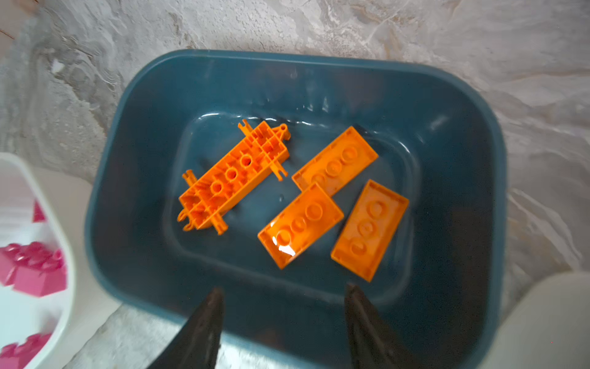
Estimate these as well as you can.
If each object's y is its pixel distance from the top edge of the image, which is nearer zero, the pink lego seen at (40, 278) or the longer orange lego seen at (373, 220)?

the longer orange lego

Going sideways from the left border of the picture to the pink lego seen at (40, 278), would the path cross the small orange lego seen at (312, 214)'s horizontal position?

no

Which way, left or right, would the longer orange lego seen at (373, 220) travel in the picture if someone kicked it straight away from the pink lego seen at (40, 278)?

right

